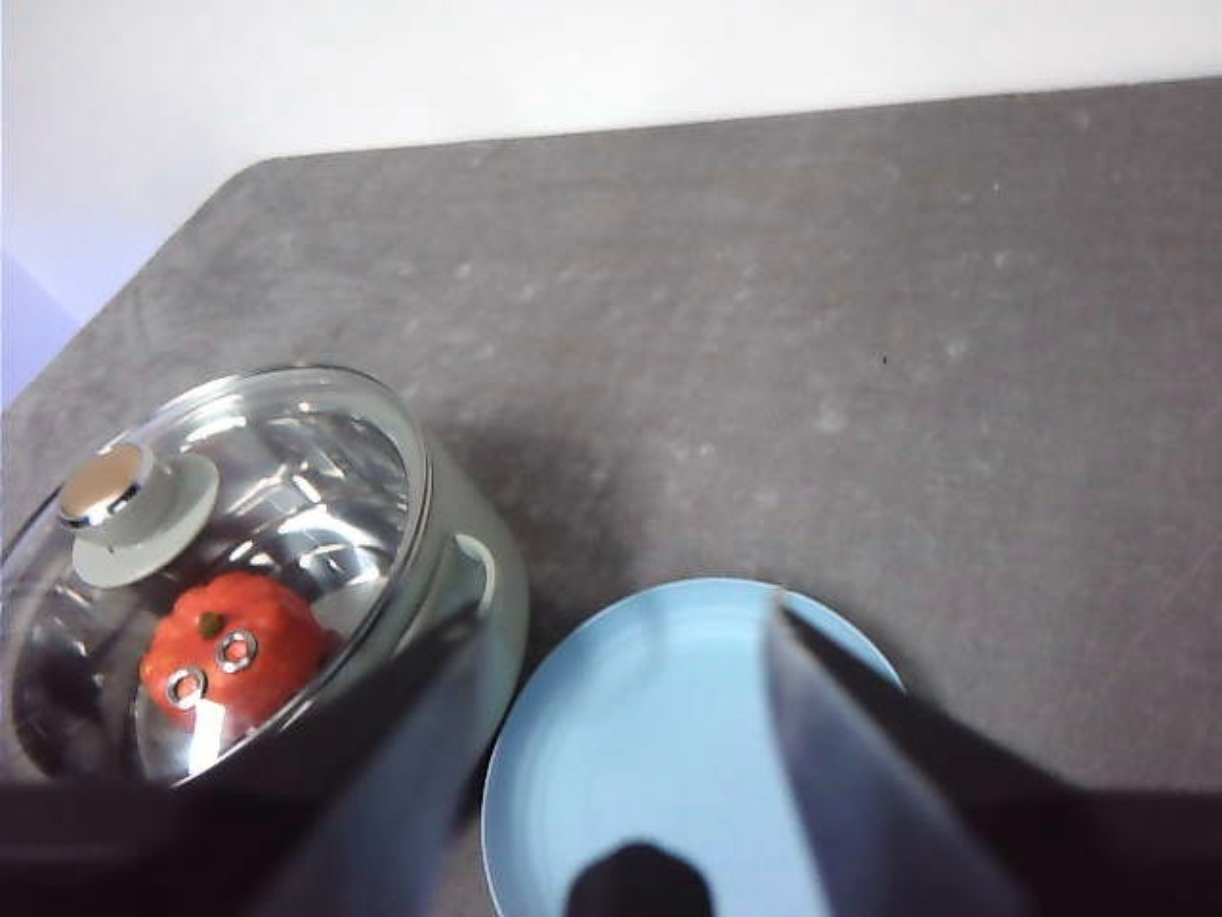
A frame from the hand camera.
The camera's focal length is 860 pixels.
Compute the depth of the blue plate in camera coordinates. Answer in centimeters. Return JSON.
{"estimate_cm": 42.2}
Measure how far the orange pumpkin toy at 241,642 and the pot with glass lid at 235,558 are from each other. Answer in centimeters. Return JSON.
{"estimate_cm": 12.7}
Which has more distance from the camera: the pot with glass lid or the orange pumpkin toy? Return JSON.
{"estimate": "pot with glass lid"}
